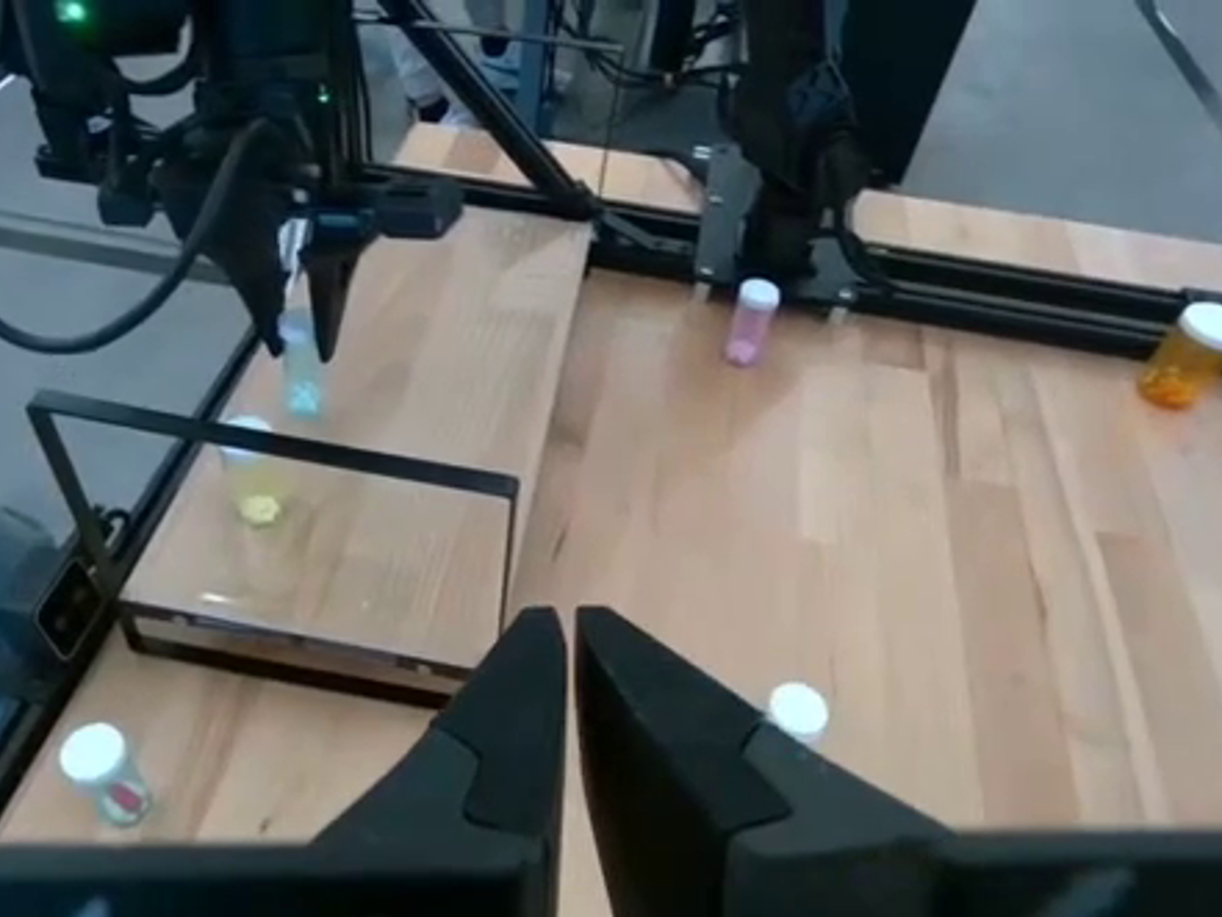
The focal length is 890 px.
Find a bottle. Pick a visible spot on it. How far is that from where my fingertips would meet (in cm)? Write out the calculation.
Where the fingertips would meet: at (585, 647), depth ≈ 10.9 cm
Bottle: at (1212, 333), depth ≈ 61.2 cm
Forward = object depth - fingertip depth = 61.2 - 10.9 = 50.3 cm
Right of the fingertips ≈ 48.6 cm
Down from the fingertips ≈ -13.1 cm
Distance = √(forward² + right² + down²) = √(50.3² + 48.6² + (-13.1)²) = 71.2 cm
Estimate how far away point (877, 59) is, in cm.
225.5
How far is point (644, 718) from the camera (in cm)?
8.2
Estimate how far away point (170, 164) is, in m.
0.415
